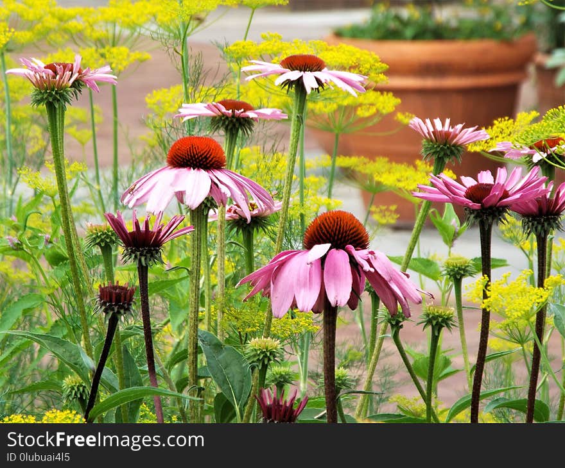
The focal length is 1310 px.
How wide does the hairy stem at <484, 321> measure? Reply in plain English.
About 6 mm, judging by the image.
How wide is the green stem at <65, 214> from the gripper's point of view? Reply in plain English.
About 8 mm, judging by the image.
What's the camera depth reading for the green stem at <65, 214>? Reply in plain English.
The camera is 1024 mm from the green stem at <65, 214>.
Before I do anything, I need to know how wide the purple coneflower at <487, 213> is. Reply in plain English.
Best guess: 98 mm.
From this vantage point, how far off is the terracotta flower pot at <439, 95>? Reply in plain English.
Looks like 3172 mm.
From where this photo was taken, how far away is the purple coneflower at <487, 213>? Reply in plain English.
That's 973 mm.
